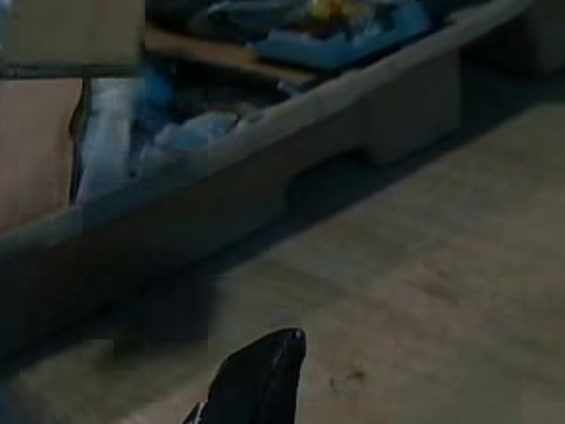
Q: Estimate depth: the surface at (346, 232). In millimetres, please. Digits only.
A: 305
Q: Range to the surface at (361, 211) in millimetres? Digits only.
A: 316
Q: Estimate the true distance between the surface at (346, 232) and the surface at (42, 136). In millimetres, please. Digits only.
A: 121
Q: Would the surface at (289, 91) be more than 200mm from the camera in this shot? Return a boolean.
A: True
